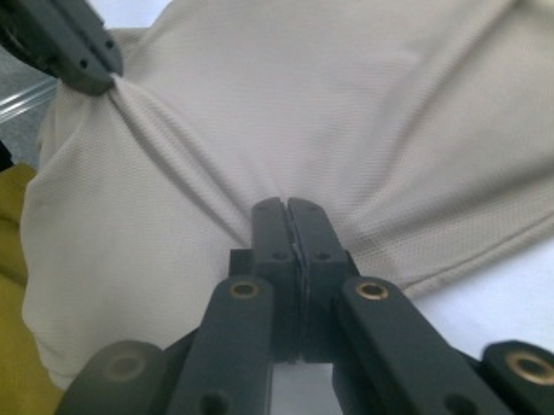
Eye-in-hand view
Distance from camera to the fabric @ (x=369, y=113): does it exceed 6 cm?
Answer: yes
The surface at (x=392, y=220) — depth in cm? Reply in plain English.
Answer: 10.6 cm, roughly.
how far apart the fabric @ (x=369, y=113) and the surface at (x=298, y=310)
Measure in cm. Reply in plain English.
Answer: Estimated: 7.4 cm.
